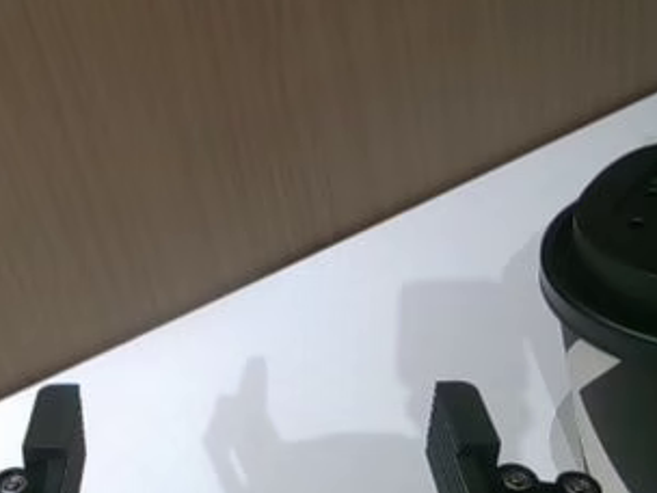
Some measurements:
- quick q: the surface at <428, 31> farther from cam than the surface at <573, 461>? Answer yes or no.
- yes
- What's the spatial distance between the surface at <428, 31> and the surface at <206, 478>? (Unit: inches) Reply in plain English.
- The distance is about 9.7 inches.
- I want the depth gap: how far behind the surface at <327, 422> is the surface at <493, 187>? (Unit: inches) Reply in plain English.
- About 5.2 inches.
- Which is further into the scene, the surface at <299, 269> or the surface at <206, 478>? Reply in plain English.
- The farther one is the surface at <299, 269>.
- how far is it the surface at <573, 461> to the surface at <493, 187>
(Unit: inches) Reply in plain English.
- I get 7.7 inches.
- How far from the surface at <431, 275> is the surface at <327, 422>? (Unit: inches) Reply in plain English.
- About 4.1 inches.
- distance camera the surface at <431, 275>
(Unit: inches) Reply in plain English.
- Approximately 16.2 inches.
